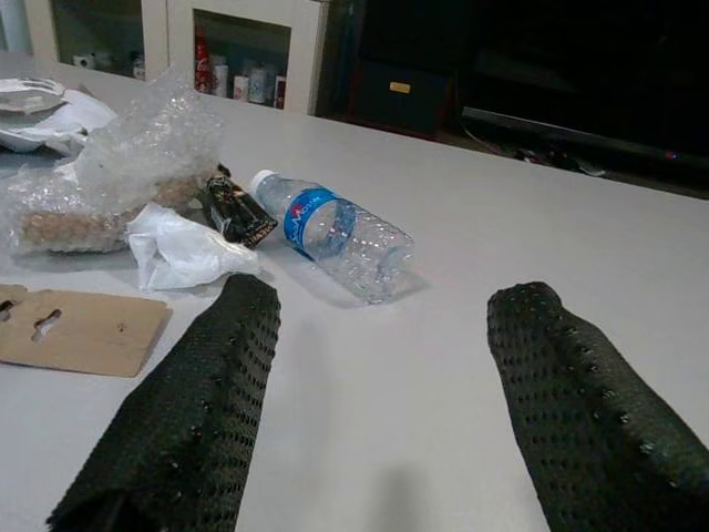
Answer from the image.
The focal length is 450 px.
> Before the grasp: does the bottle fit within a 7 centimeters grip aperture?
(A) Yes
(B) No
A
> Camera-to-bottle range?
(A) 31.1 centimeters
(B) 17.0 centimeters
A
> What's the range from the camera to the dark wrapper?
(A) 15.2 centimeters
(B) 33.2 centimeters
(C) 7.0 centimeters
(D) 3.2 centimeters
B
